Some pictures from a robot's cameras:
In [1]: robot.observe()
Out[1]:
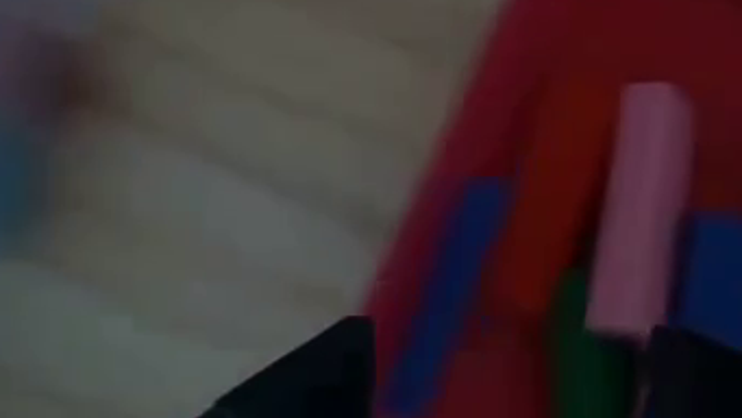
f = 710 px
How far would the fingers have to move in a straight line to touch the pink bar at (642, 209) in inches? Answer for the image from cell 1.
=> Estimated at 4 inches.
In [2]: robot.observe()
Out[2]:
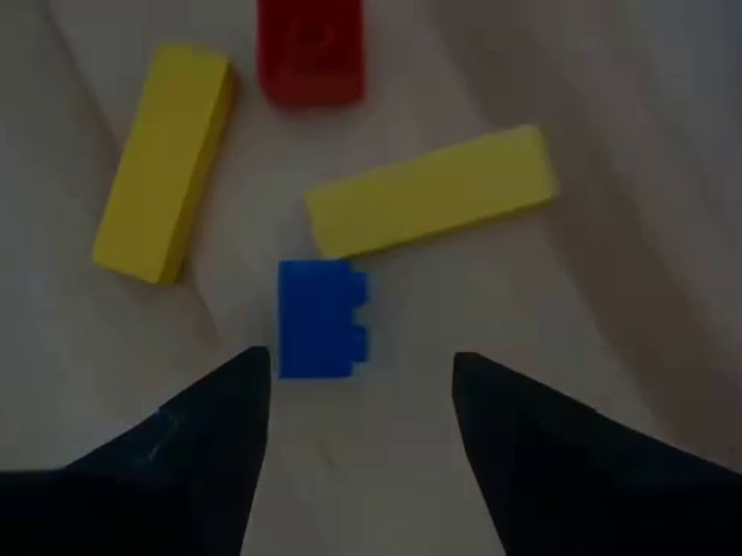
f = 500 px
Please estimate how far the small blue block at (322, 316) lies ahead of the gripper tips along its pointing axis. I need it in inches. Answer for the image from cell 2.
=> 1 inch more.
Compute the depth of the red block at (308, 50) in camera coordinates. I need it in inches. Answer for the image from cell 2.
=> Looks like 6 inches.
